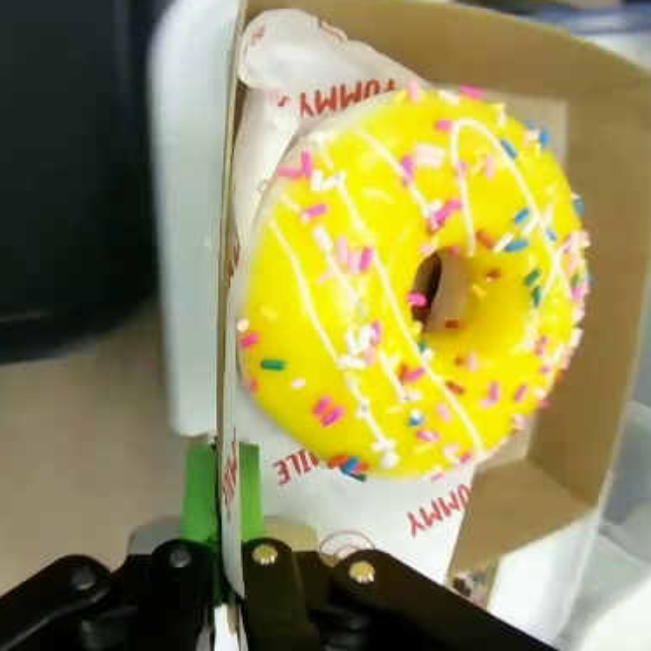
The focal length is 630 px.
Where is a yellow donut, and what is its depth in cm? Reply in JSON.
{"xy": [431, 177], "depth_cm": 11.3}
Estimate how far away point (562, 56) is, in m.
0.136
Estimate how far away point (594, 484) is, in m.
0.171
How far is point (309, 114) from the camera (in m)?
0.117
